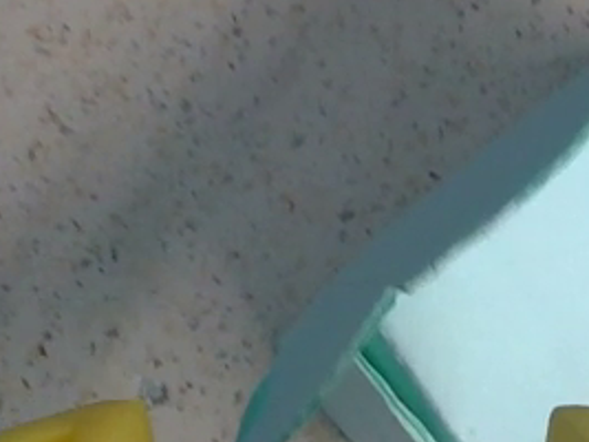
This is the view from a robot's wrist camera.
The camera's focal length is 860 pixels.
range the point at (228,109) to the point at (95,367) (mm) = 83
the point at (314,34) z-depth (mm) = 266
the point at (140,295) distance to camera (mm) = 245
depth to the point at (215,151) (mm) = 256
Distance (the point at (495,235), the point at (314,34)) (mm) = 141
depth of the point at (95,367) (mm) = 240
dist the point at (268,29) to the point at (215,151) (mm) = 43
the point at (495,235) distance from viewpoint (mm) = 142
